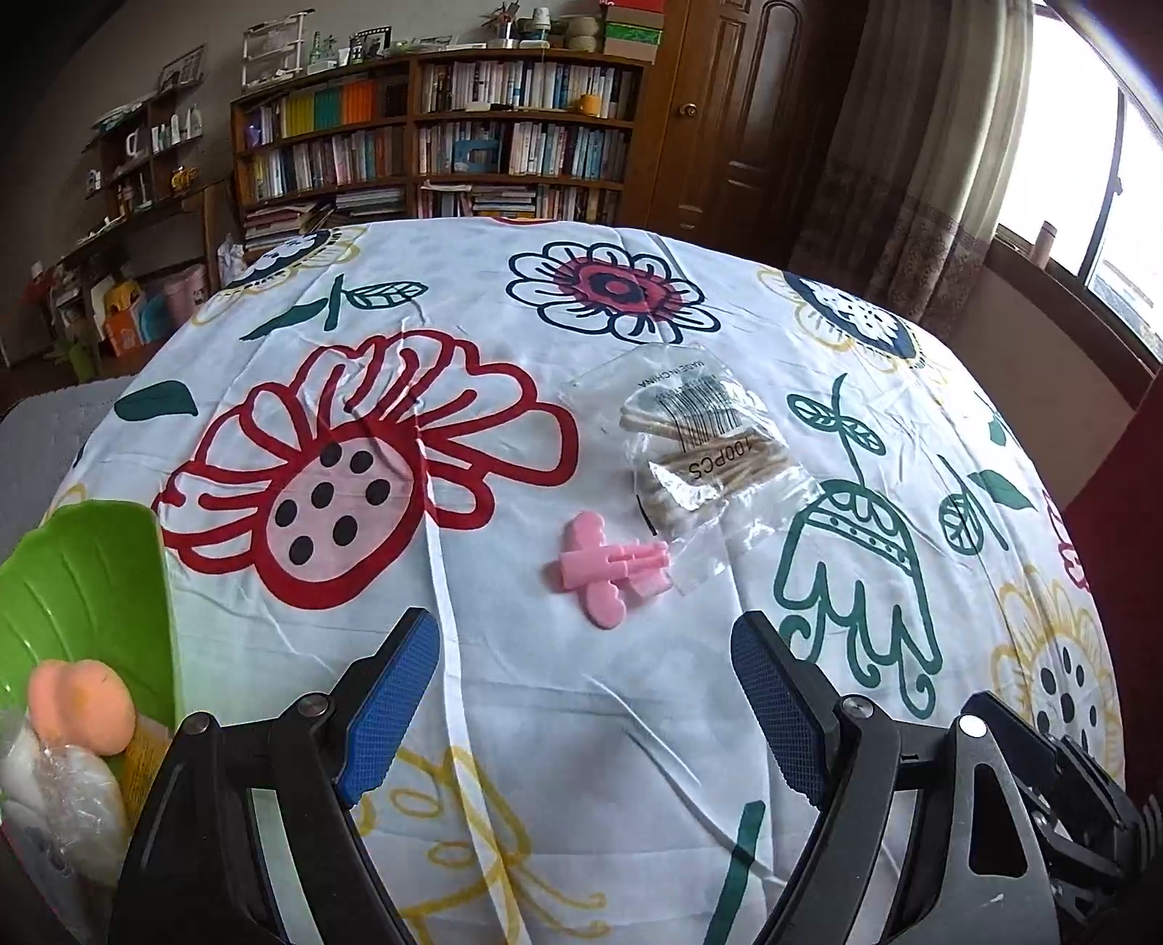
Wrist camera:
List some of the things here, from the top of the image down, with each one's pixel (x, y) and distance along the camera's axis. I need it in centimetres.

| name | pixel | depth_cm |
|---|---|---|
| clear plastic bag | [714, 476] | 18.1 |
| pink plastic toy | [589, 566] | 15.5 |

